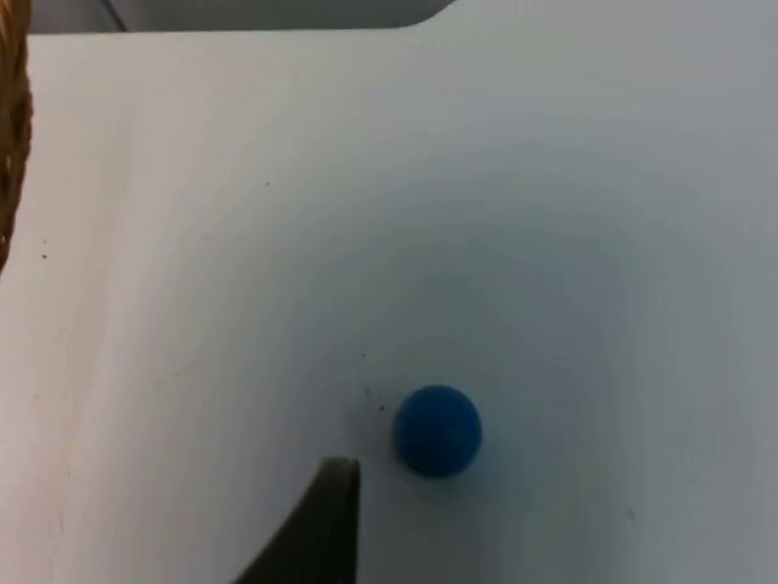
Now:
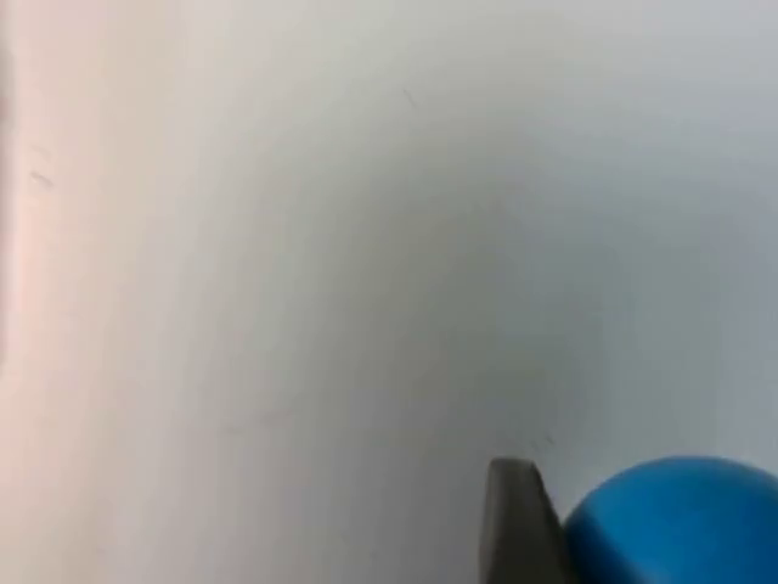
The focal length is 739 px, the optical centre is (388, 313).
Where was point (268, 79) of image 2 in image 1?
[185, 186]
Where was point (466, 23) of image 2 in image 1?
[295, 142]
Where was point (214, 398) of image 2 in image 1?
[160, 368]
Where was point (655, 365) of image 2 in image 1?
[423, 306]
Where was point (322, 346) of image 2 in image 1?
[226, 327]
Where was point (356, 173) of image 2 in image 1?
[240, 228]
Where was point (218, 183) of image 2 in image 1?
[158, 245]
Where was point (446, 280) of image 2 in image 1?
[297, 278]
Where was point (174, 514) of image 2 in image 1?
[137, 443]
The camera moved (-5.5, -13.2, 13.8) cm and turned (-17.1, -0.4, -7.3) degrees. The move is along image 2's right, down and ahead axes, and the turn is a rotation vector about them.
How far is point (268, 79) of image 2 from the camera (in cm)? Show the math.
Match in image 1: (185, 186)
Lens distortion: small
Without the rotation = (185, 186) rotated by (17.1, 0.4, 7.3) degrees = (203, -89)
Parallax in y = -89 − 79 = -168 px
Pixels from centre = -89 − 313 = -402 px
Depth = (focal length × move down − pixels from centre × move ahead) ÷ parallax = (739 × (-13.2) − (-402) × 13.8) ÷ (-168) = (-9754.8 − (-5547.6)) ÷ (-168) = -4207.2 ÷ (-168) = 25.0 cm
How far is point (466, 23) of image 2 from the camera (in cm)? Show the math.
Match in image 1: (295, 142)
Lens distortion: small
Without the rotation = (295, 142) rotated by (17.1, 0.4, 7.3) degrees = (329, -127)
Parallax in y = -127 − 23 = -150 px
Pixels from centre = -127 − 313 = -440 px
Depth = (focal length × move down − pixels from centre × move ahead) ÷ parallax = (739 × (-13.2) − (-440) × 13.8) ÷ (-150) = (-9754.8 − (-6072)) ÷ (-150) = -3682.8 ÷ (-150) = 24.6 cm
